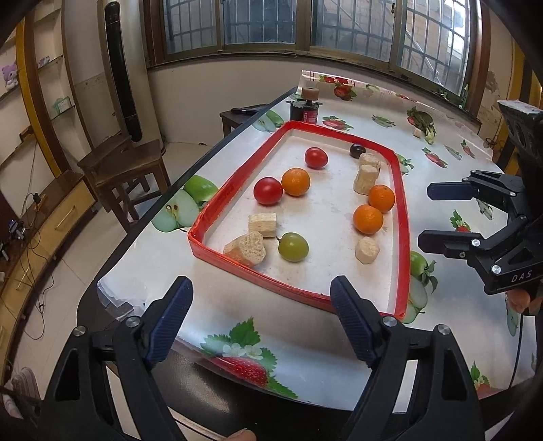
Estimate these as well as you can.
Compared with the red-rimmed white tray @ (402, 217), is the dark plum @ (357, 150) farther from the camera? Yes
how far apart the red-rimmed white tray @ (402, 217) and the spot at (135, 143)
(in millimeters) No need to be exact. Around 1960 mm
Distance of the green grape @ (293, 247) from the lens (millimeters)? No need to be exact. Around 182 mm
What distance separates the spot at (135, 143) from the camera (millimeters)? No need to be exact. Around 1518 mm
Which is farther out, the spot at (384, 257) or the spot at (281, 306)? The spot at (384, 257)
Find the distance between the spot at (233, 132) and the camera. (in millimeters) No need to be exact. Around 381 mm
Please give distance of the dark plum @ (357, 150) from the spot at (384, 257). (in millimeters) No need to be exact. Around 200 mm
